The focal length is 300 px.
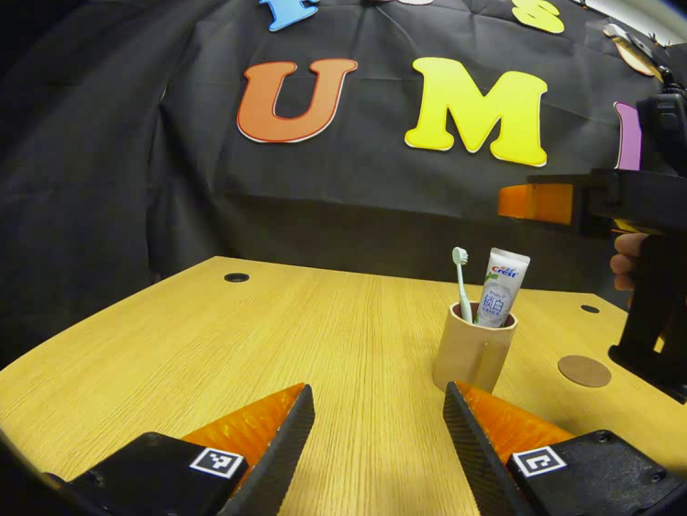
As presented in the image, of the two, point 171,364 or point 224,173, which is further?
point 224,173

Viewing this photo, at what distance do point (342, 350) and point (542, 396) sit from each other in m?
0.240

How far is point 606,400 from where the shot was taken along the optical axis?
19.0 cm

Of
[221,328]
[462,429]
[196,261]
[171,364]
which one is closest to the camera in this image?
[462,429]

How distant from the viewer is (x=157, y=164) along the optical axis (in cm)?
61.1

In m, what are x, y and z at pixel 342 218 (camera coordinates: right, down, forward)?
(-0.003, -0.098, 0.629)

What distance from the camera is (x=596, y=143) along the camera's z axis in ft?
1.542

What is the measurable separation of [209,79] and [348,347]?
78.7 centimetres

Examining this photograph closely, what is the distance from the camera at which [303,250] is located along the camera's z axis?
65.9cm

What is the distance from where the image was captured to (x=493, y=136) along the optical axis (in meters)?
0.535

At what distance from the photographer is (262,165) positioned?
2.055 feet

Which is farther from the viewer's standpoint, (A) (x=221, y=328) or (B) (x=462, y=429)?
(A) (x=221, y=328)

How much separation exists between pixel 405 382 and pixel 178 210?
0.694m

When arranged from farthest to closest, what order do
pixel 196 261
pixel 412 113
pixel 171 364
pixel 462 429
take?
1. pixel 196 261
2. pixel 412 113
3. pixel 171 364
4. pixel 462 429

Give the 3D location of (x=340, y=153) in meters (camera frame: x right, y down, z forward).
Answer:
(-0.011, -0.258, 0.604)

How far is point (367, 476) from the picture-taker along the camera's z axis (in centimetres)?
14.9

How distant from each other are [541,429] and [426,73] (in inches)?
28.78

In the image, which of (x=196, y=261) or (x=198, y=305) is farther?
(x=196, y=261)

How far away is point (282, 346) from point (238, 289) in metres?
0.203

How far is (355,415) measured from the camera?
0.219m

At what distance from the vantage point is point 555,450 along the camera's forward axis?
0.172ft

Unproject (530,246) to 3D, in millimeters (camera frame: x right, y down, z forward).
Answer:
(427, -35, 575)

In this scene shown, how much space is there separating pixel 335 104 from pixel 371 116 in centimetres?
9.3
